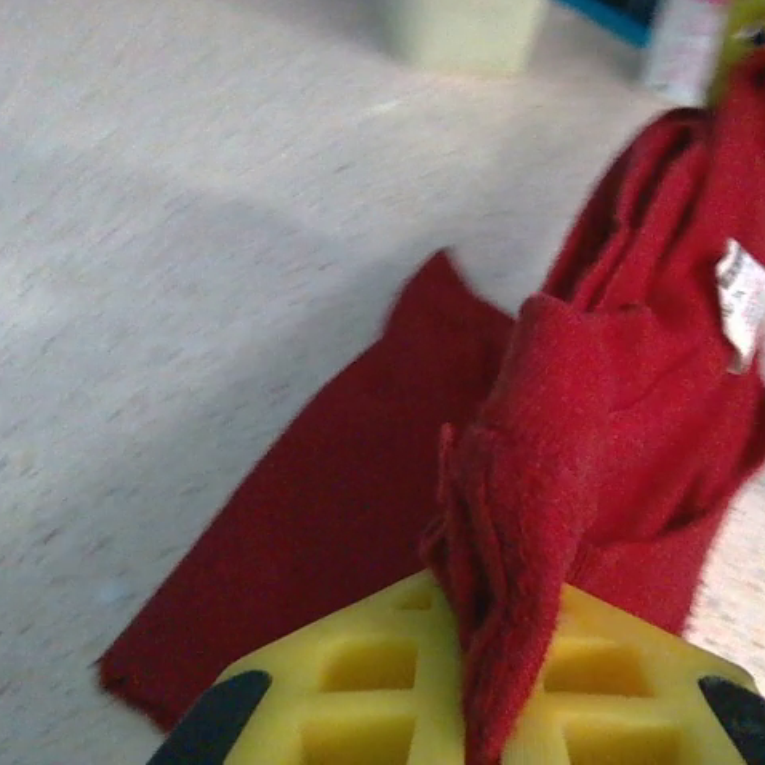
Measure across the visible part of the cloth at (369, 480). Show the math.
Real size ≈ 23.2 cm
Edge pixels: (167, 729), (504, 316)
Size in pixels = √((504 − 167)² + (729 − 316)²) = 533 px
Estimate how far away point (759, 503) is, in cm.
31.5
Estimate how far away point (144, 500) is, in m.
0.248
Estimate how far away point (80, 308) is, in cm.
29.5
